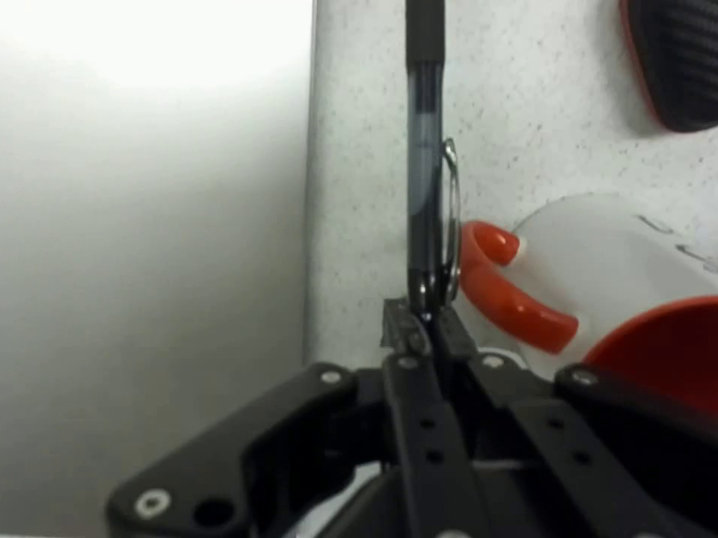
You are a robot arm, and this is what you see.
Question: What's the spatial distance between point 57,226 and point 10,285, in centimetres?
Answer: I get 4.5 cm.

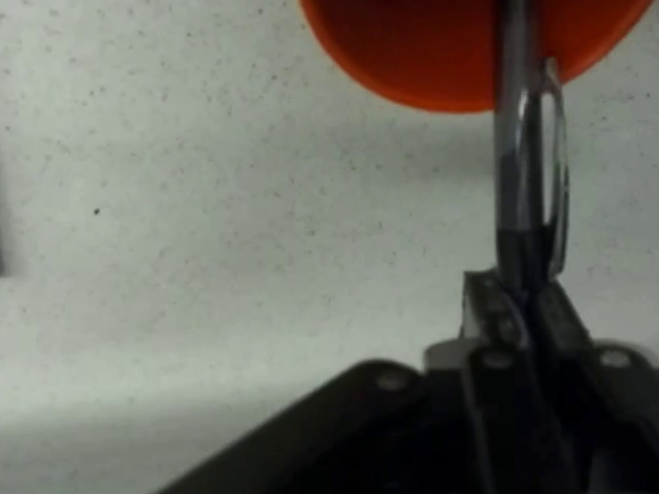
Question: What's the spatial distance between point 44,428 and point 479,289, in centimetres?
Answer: I get 33.8 cm.

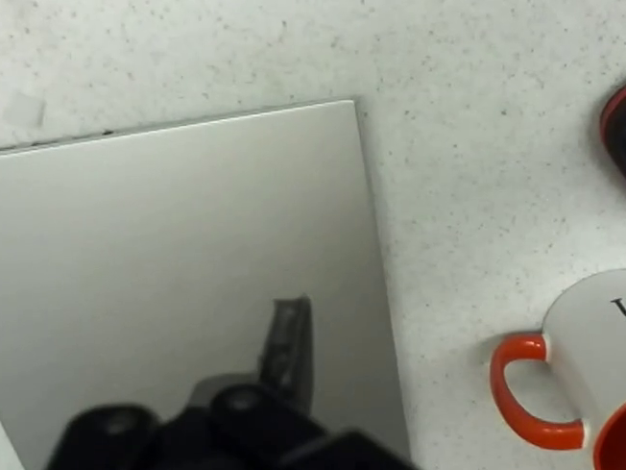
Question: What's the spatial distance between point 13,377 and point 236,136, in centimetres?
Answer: I get 19.8 cm.

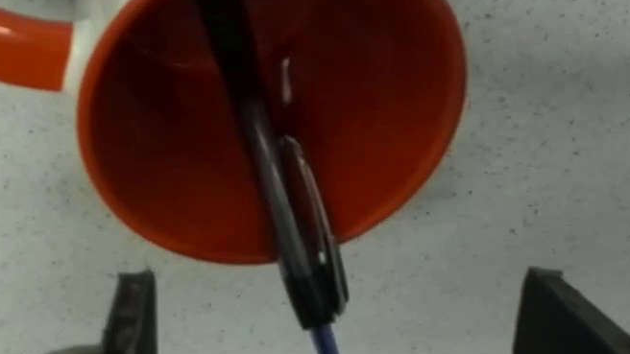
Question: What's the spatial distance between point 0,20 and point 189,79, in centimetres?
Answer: I get 7.2 cm.

